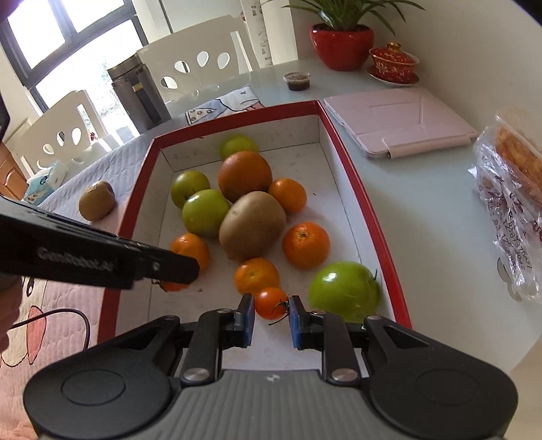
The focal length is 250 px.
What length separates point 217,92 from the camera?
0.521m

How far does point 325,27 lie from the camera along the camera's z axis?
43.9cm

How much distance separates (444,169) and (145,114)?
0.527m

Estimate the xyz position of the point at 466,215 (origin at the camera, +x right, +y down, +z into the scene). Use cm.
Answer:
(24.3, -3.0, 24.7)

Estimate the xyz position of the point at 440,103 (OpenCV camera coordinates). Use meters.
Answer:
(0.330, -0.266, 0.359)

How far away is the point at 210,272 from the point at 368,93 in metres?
0.426

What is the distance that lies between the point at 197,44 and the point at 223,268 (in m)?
0.688

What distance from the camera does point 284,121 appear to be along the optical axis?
293 millimetres

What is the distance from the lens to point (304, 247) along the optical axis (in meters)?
0.206

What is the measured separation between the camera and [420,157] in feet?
1.005

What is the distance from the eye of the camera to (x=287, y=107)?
0.277 m

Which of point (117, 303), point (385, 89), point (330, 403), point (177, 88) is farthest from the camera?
point (177, 88)

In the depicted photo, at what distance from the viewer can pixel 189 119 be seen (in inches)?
15.78

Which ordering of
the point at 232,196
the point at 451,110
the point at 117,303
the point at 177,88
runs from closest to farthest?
the point at 117,303, the point at 232,196, the point at 451,110, the point at 177,88

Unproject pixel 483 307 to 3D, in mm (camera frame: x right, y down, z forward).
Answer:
(223, 71, 189)

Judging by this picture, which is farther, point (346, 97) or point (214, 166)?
point (346, 97)

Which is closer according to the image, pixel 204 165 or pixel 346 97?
pixel 204 165

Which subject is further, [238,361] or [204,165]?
[204,165]

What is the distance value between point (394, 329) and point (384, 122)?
0.369 metres

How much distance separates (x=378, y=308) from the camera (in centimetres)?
17.1

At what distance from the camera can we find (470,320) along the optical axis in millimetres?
186

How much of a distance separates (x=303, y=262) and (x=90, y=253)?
0.165 meters

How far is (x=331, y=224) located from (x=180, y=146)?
0.722ft
